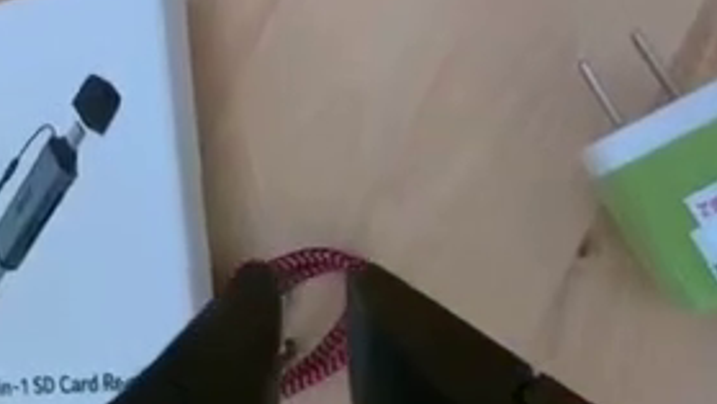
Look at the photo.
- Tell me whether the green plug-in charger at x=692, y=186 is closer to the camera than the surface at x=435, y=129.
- yes
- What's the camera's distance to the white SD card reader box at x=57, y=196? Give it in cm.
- Depth: 20.1 cm.
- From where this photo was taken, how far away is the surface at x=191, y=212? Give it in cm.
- 19.8 cm from the camera.
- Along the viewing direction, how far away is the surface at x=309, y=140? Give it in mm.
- Close to 219 mm.
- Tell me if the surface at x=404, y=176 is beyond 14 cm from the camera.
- yes
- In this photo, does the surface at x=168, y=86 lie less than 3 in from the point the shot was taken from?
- no
